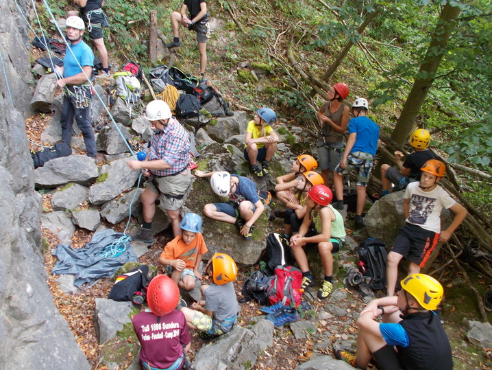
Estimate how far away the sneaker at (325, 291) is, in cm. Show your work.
Edge pixels: (330, 281), (320, 299)
Real size parallel to the image plane ≈ 28.6 cm
Apparent size = √((330 − 320)² + (299 − 281)²) = 21 px
Focal length ≈ 350 px
Depth = focal length × real size ÷ apparent size = 350 × 28.6 ÷ 21 = 476.7 cm
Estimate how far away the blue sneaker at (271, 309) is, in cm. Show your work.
Edge pixels: (261, 311), (283, 306)
Real size parallel to the image plane ≈ 31.2 cm
Apparent size = √((283 − 261)² + (311 − 306)²) = 23 px
Depth = focal length × real size ÷ apparent size = 350 × 31.2 ÷ 23 = 474.8 cm
